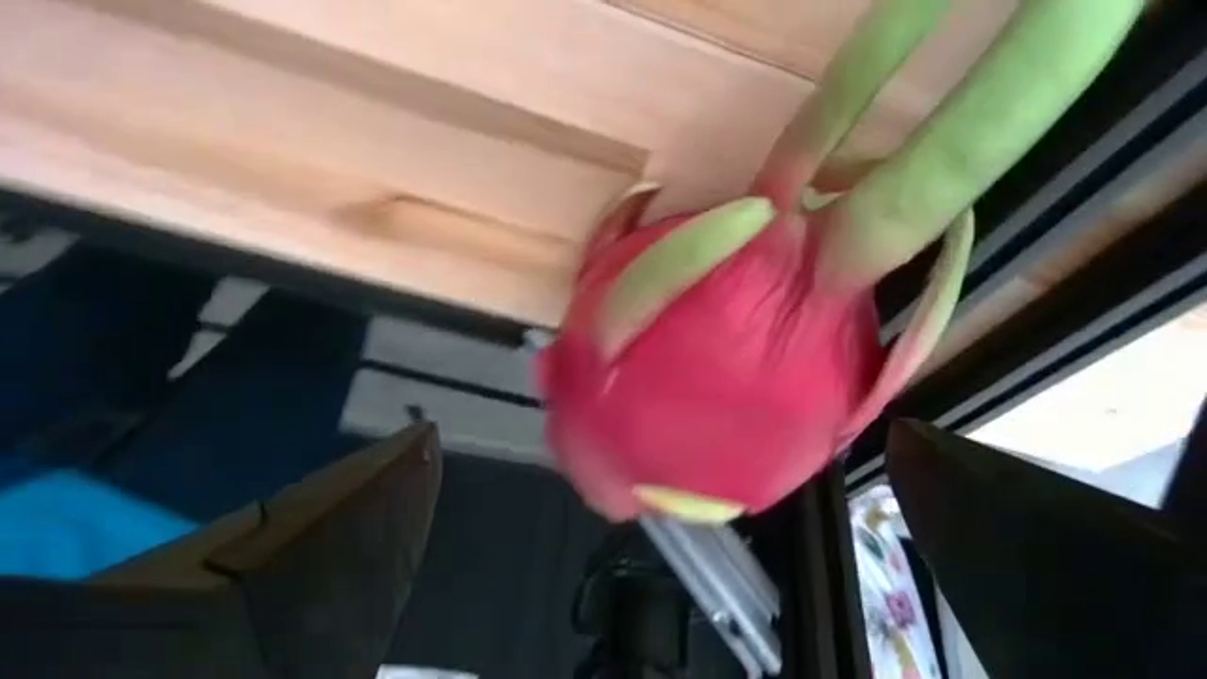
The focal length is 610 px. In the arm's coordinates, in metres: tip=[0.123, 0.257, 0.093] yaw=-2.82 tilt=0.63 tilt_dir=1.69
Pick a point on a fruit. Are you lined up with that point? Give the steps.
Fruit: pixel (717, 378)
Spot straight below the gripper: (709, 96)
Error right in the picture ~ 0.011 m
Error up in the picture ~ -0.034 m
Picture right, in the arm's axes = (cos(yaw), sin(yaw)) = (cos(-2.82), sin(-2.82)) = (-0.949, -0.316)
Picture up, in the arm's axes = (-sin(yaw), cos(yaw)) = (0.316, -0.949)
Move = error right * picture right + error up * picture up = 0.011 * (-0.949, -0.316) + (-0.034) * (0.316, -0.949) = (-0.021, 0.029) m
Goal = tip + move = (0.123, 0.257) + (-0.021, 0.029) = (0.102, 0.286) m
Length of the move = sqrt((-0.021)**2 + 0.029**2) = 0.036 m
Lined up (within 0.02 m)? 0.036 >= 0.02, so no
